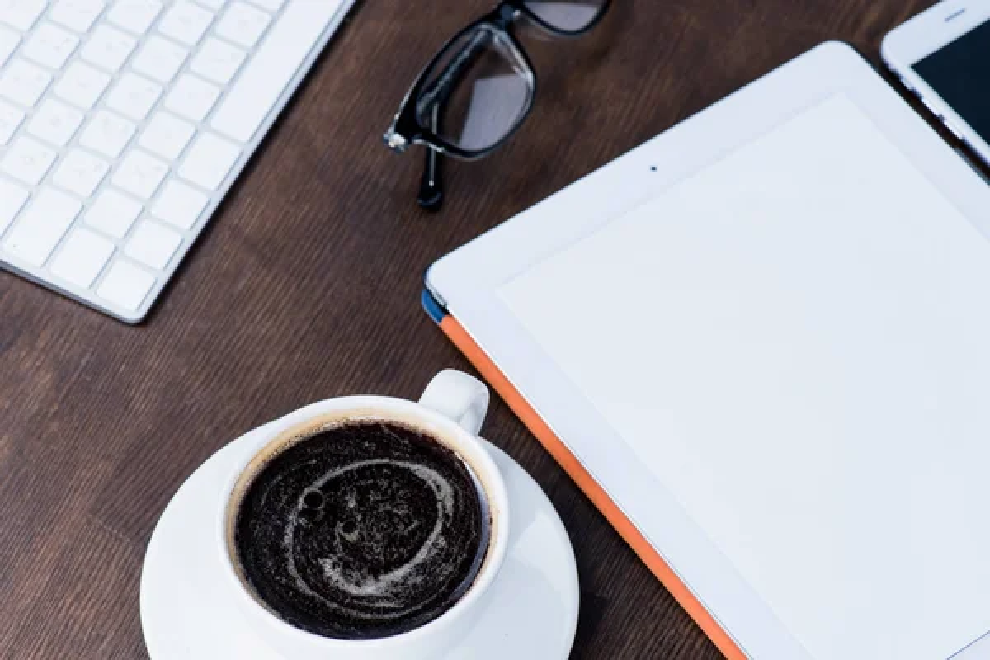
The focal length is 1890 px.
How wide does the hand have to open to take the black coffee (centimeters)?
About 7.9 centimeters across.
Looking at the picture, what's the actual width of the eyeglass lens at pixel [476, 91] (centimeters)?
Maybe 4.6 centimeters.
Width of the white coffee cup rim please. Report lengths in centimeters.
Probably around 8.9 centimeters.
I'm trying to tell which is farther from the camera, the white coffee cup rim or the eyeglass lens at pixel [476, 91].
The eyeglass lens sits farther back.
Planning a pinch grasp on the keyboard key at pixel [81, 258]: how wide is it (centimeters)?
1.7 centimeters or so.
